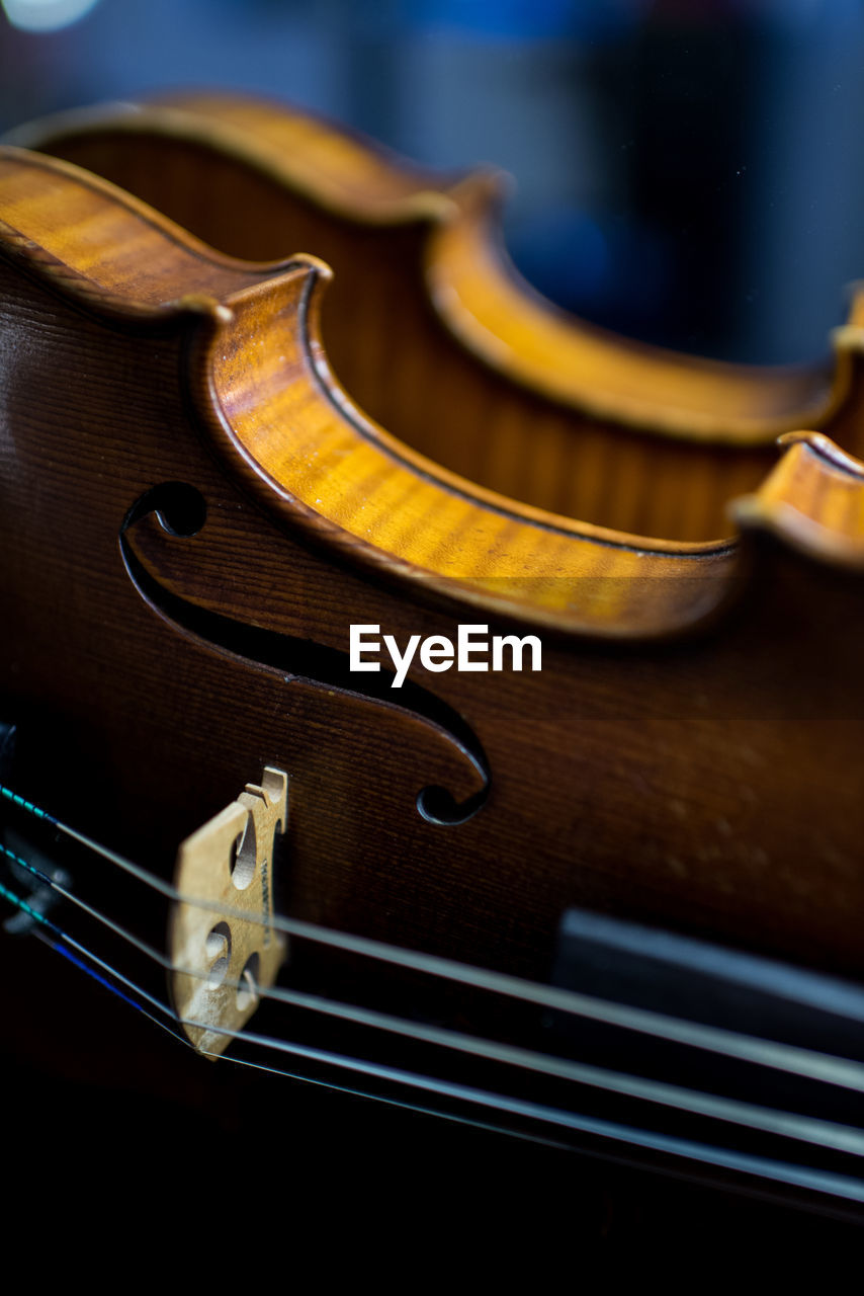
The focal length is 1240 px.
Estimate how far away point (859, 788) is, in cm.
13.8
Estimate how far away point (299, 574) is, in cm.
15.8
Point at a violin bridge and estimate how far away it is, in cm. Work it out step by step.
Position in the image: (221, 916)
Edge pixels: (202, 1051), (267, 766)
Span in the image = sqrt((267 - 202)^2 + (1051 - 766)^2) = 292 px
True span: about 3.6 cm
Distance = focal length * true span / span in the image = 1240 * 3.6 / 292 = 15.3 cm
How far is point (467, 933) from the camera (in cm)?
16.3
